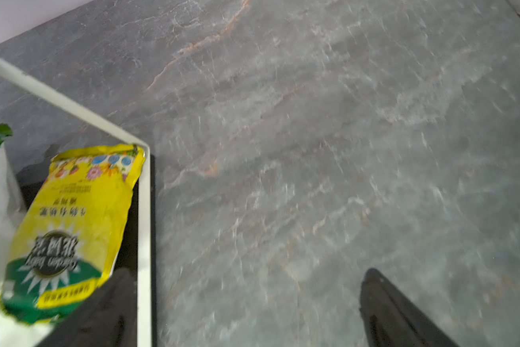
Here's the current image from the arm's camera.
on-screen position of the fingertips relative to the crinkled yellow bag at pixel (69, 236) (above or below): below
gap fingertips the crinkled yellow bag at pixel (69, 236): 20.0 centimeters
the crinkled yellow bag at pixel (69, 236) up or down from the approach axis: down
